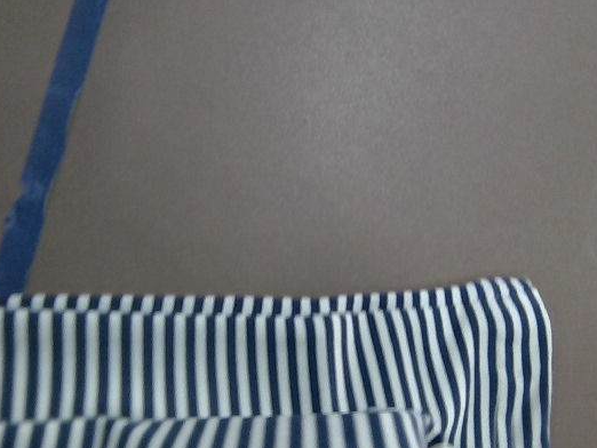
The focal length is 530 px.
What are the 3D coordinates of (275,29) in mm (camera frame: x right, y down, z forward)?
(-8, -70, 190)

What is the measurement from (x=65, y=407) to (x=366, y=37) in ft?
0.531

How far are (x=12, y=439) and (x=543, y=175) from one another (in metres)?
0.205

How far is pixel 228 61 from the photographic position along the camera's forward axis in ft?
0.598

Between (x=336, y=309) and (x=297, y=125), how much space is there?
0.065m

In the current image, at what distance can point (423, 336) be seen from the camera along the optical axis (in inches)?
7.07

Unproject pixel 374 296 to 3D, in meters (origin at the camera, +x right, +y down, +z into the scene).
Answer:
(0.026, 0.025, 0.181)

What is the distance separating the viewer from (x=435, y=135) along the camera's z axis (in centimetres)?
20.1

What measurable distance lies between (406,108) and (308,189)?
5.2 centimetres

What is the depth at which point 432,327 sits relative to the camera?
181mm

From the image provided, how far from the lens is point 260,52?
18.7 centimetres

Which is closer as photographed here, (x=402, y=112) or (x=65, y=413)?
(x=65, y=413)

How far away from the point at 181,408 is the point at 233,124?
92 mm

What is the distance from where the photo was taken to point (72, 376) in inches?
5.91

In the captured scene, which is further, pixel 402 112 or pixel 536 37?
pixel 536 37

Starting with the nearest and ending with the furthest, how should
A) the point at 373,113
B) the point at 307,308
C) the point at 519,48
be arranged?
the point at 307,308
the point at 373,113
the point at 519,48

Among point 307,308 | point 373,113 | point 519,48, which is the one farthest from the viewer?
point 519,48

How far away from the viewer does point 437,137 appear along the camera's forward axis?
201 millimetres

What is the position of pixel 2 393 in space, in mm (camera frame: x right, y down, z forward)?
(-81, 47, 144)

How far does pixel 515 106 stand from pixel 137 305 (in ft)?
0.538

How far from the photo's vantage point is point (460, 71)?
21.0cm

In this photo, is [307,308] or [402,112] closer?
[307,308]

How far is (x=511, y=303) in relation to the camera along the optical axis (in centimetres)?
19.2
